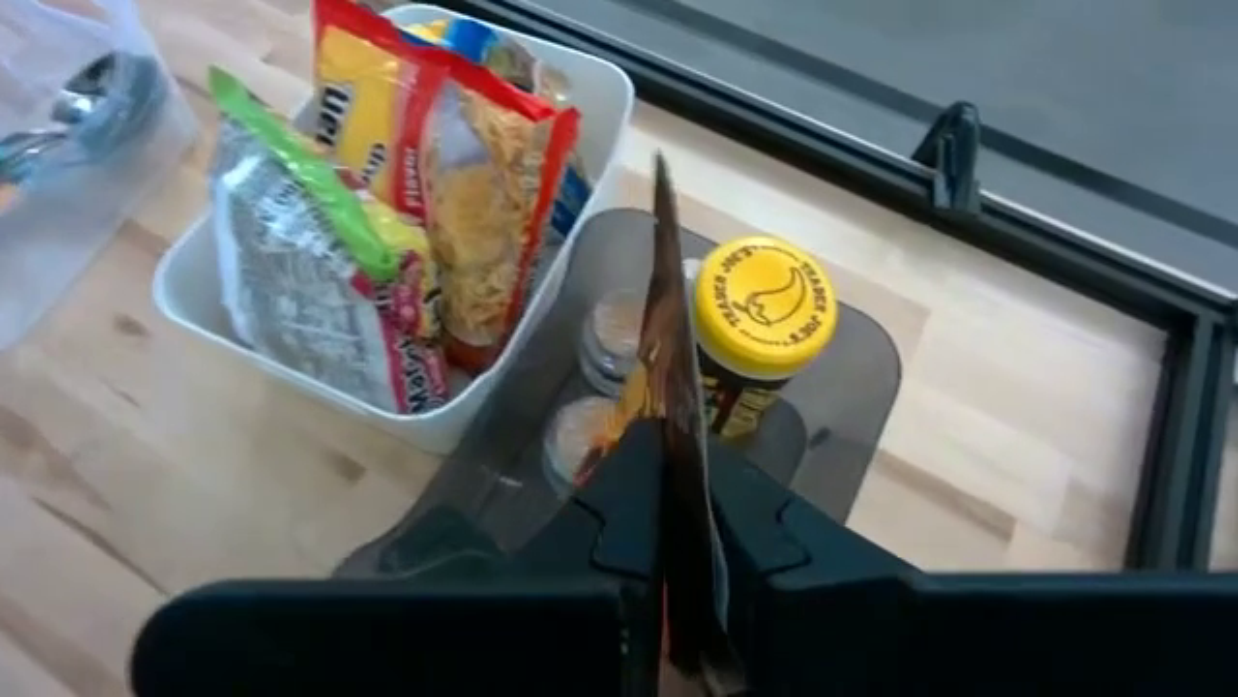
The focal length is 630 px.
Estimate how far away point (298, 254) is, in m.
0.21
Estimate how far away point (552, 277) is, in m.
0.28
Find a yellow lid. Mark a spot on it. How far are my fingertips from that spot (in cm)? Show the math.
Where the fingertips would meet: pixel (675, 452), depth ≈ 10.9 cm
Yellow lid: pixel (766, 303), depth ≈ 20.5 cm
Ahead = object depth - fingertip depth = 20.5 - 10.9 = 9.6 cm
Right of the fingertips ≈ 3.9 cm
Down from the fingertips ≈ -3.2 cm
Straight-line distance = sqrt(ahead^2 + right^2 + down^2) = sqrt(9.6^2 + 3.9^2 + (-3.2)^2) = 10.8 cm
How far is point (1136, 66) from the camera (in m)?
1.42
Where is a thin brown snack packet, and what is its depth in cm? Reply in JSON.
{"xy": [703, 630], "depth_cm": 8.0}
